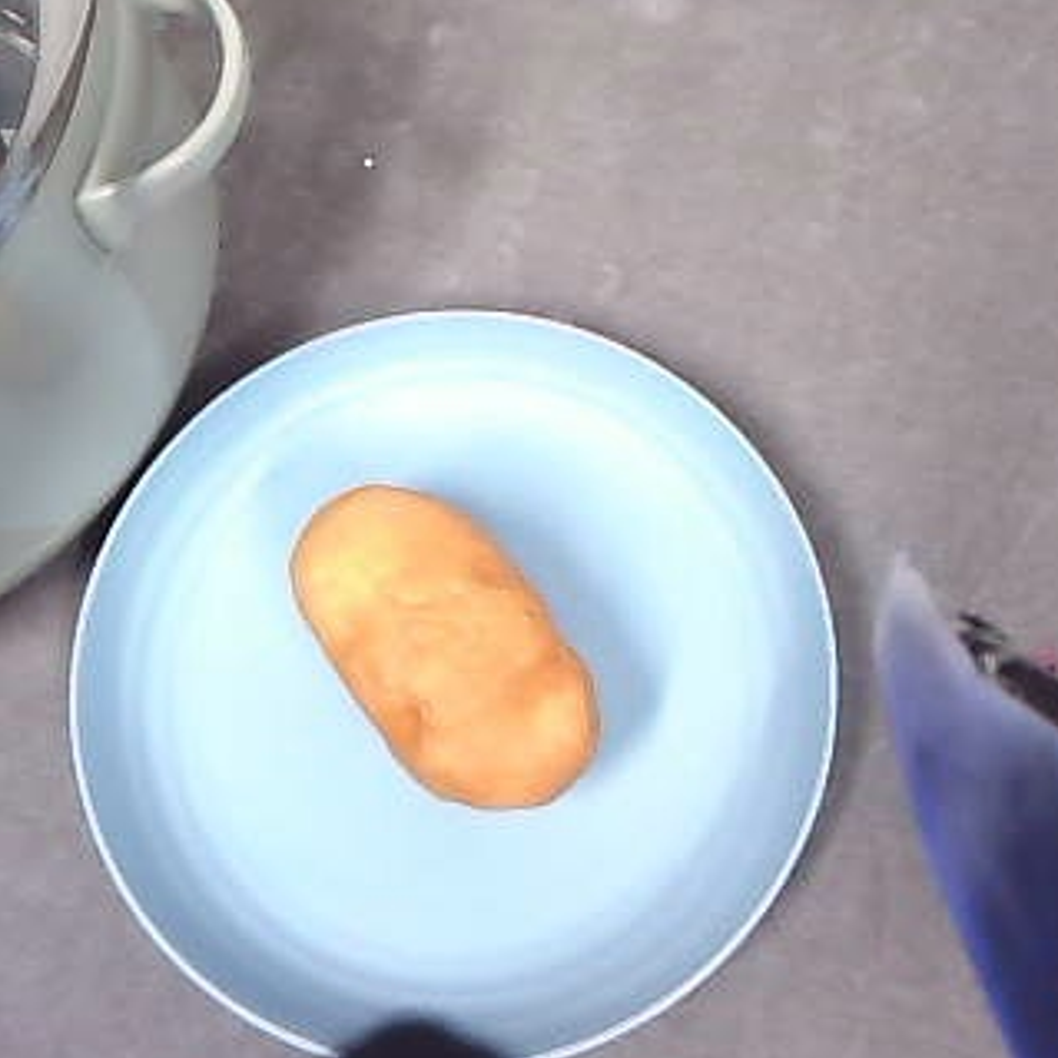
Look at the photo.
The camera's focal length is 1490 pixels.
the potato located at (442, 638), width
51mm, roughly.
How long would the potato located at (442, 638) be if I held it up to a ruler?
It's about 88mm long.
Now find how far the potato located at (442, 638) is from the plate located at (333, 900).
Looks like 83mm.
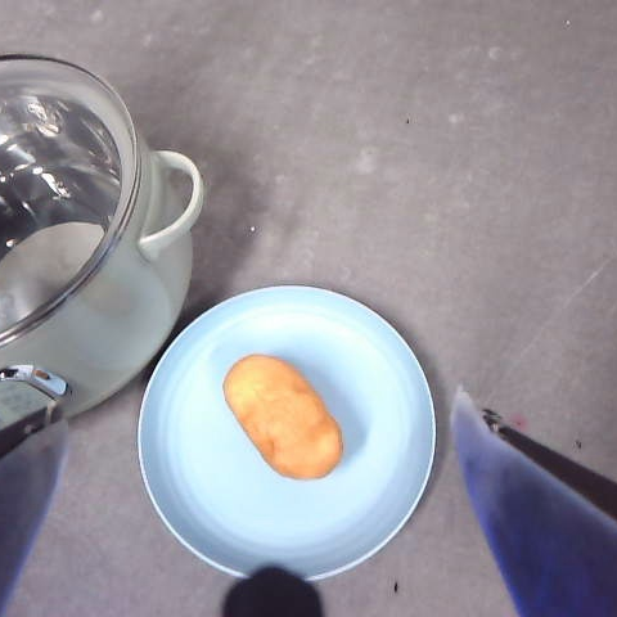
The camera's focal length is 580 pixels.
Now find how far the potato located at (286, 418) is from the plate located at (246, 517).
Looks like 81mm.
